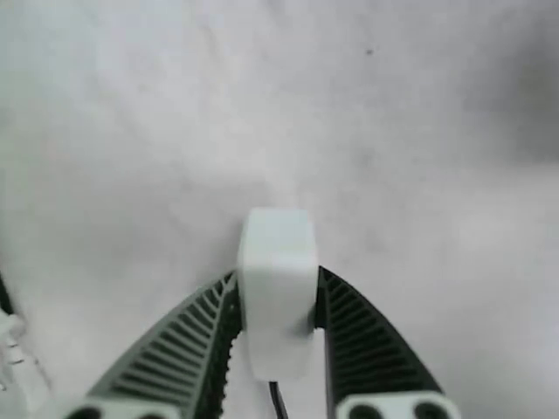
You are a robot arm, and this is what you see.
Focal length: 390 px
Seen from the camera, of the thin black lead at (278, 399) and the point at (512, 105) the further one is the thin black lead at (278, 399).
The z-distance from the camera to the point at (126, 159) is fourteen centimetres.
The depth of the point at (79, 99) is thirteen centimetres.
